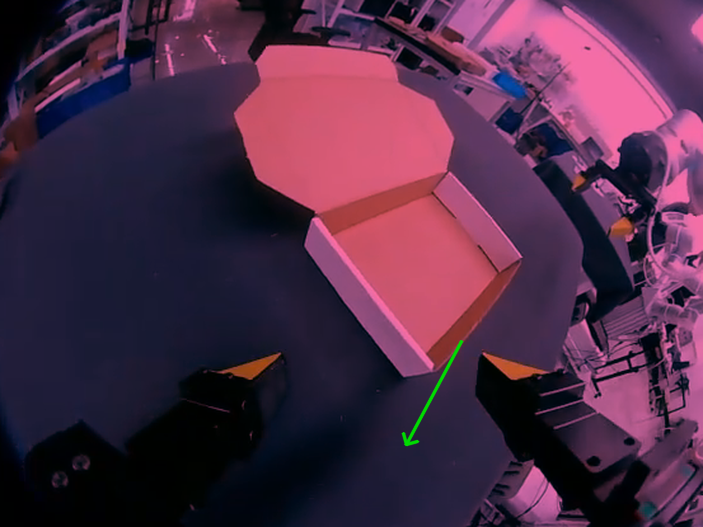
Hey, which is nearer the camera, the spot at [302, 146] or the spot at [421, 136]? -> spot at [302, 146]
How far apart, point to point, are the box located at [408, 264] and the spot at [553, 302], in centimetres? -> 27.3
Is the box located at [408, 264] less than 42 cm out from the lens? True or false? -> true
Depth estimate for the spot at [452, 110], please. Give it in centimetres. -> 53.6
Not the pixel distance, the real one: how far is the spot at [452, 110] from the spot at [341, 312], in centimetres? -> 57.6
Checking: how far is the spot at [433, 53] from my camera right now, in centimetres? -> 105.3
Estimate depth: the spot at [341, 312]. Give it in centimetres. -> 21.3
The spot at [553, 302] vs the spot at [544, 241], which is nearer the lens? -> spot at [553, 302]
